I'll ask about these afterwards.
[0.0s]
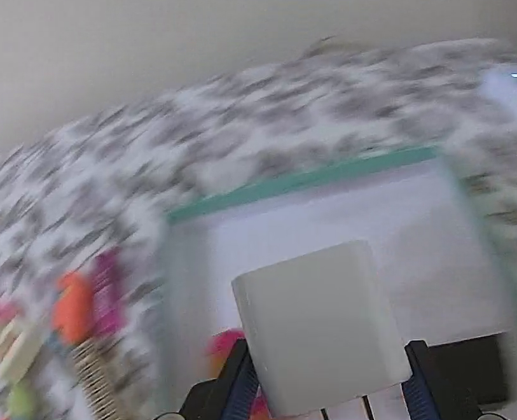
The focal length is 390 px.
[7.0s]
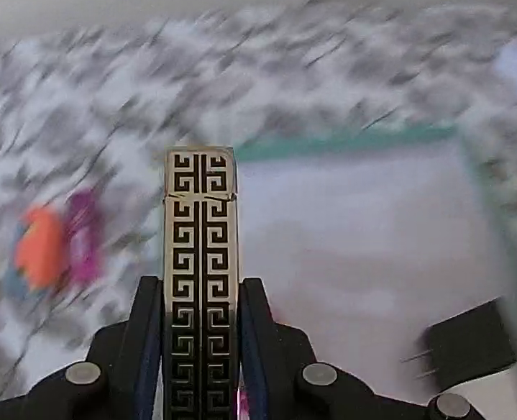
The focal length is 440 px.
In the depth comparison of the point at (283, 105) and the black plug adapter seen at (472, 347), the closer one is the black plug adapter seen at (472, 347).
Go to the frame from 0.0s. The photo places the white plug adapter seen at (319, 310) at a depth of 0.099 m.
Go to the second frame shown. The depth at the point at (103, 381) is 0.074 m.
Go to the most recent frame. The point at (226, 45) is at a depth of 0.454 m.
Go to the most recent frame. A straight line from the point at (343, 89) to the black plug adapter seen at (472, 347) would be 0.263 m long.
